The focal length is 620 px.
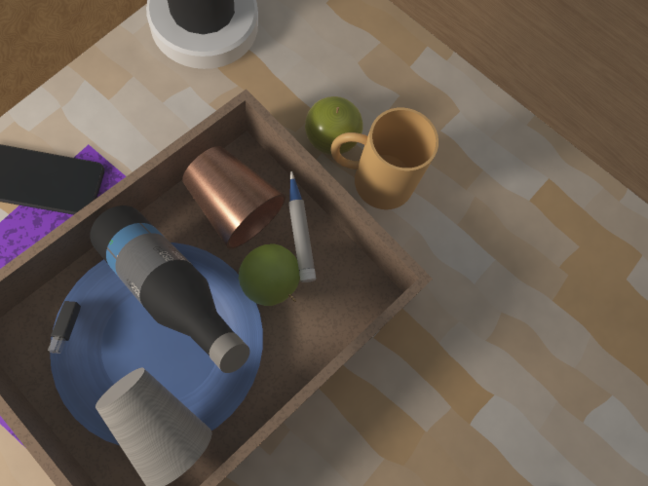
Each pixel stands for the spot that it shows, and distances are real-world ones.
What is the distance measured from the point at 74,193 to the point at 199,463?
0.335 metres

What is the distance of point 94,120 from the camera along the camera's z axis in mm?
758

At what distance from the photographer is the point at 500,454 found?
680mm

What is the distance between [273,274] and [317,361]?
12.1cm

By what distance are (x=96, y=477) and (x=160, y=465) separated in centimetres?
12.2

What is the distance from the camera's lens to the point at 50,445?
1.956 feet

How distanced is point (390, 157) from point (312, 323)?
0.768 ft

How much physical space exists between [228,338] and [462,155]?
420mm

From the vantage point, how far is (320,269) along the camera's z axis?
0.722 meters

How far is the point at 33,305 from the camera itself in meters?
0.679

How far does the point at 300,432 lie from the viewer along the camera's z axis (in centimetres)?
66.8

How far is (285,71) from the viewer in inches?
31.68

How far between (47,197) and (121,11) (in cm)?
61.8

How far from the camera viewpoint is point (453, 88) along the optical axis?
0.821 m

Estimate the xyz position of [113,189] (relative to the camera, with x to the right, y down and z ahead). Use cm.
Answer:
(-22.1, -5.6, 65.3)

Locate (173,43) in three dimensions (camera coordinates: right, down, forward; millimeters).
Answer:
(-184, -246, 762)

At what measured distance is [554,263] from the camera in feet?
2.482

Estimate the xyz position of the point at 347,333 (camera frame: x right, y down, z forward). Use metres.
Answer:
(0.027, 0.103, 0.701)
